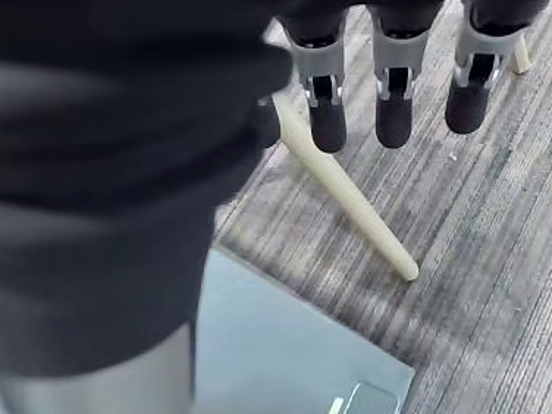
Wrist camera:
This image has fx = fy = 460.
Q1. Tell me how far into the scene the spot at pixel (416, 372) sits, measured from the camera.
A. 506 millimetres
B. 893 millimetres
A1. A

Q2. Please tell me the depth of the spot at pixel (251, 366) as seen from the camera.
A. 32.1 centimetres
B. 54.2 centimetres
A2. A

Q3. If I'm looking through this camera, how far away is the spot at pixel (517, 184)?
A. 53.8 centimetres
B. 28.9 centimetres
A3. A

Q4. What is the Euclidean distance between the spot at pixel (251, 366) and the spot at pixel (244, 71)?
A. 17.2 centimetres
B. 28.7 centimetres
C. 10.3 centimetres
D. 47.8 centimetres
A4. B

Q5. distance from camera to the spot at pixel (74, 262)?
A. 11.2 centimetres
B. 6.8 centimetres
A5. B

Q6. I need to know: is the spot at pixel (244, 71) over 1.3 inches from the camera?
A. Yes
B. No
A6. A

